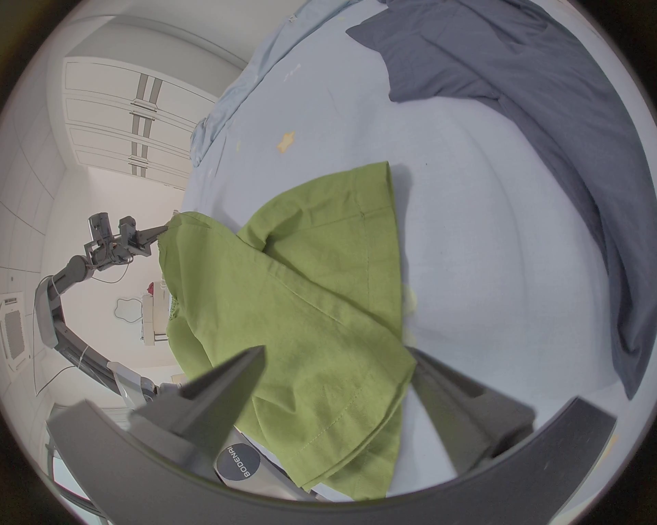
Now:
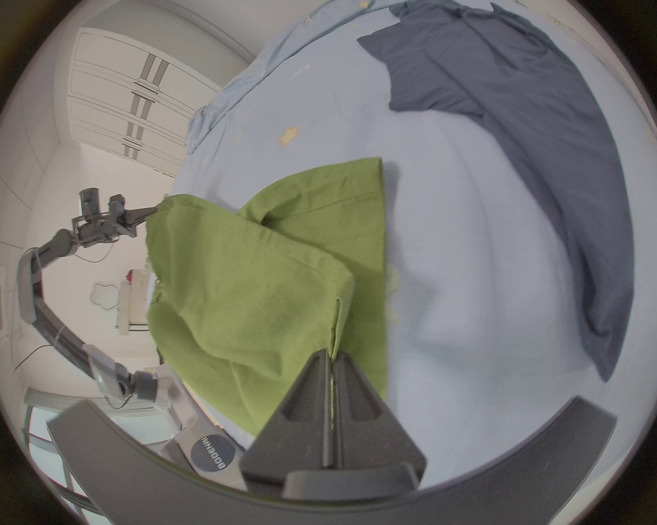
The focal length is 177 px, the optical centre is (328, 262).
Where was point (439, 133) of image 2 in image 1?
[450, 123]
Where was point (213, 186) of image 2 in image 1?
[218, 200]
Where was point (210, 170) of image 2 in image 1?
[214, 183]
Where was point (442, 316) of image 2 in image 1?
[466, 341]
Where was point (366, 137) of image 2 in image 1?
[368, 135]
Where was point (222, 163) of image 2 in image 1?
[225, 175]
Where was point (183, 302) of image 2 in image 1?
[196, 324]
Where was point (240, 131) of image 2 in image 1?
[239, 140]
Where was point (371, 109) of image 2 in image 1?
[370, 103]
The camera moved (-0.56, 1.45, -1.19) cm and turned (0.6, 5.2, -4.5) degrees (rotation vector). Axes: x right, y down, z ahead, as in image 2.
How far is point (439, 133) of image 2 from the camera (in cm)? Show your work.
In image 1: (450, 123)
Lens distortion: too large to triangulate
Estimated depth ~ 10.3 cm
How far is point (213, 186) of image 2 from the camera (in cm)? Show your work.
In image 1: (218, 200)
Lens distortion: too large to triangulate
Estimated depth ~ 32.7 cm
